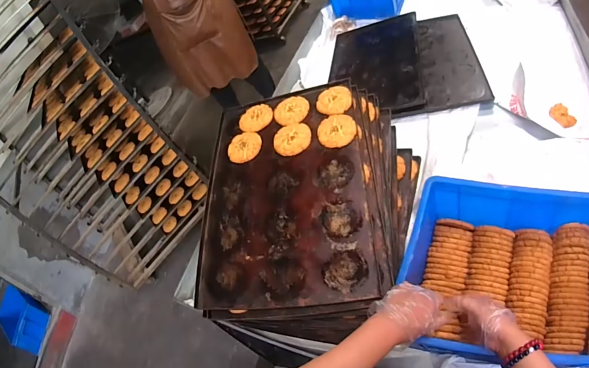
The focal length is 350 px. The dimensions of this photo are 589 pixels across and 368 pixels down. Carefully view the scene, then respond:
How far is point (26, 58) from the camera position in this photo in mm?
1251

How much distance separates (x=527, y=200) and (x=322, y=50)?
109.6 cm

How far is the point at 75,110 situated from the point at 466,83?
64.09 inches

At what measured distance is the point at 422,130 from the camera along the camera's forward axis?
1.037 meters

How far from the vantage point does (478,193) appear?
0.676m

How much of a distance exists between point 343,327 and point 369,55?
1.077 m

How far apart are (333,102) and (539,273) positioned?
67.4 centimetres

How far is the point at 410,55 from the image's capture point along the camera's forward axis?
1.213 m

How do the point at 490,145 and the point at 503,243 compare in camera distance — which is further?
the point at 490,145

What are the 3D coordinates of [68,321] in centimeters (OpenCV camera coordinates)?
(-149.7, 95.3, 179.4)

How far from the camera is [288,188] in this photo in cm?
81.3

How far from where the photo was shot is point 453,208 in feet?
2.463

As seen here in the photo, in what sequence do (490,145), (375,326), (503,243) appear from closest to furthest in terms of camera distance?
(375,326), (503,243), (490,145)

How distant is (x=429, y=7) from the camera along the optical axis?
1356mm

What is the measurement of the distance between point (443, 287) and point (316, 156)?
0.431m

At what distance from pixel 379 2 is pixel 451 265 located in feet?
4.128

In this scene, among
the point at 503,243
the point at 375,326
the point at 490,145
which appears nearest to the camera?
the point at 375,326

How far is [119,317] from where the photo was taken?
169.7 centimetres

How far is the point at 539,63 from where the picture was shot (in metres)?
0.969

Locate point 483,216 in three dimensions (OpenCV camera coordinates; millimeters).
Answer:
(438, 88, 724)

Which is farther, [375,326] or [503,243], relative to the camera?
[503,243]

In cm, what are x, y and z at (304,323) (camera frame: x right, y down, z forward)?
(1.7, 30.8, 71.6)
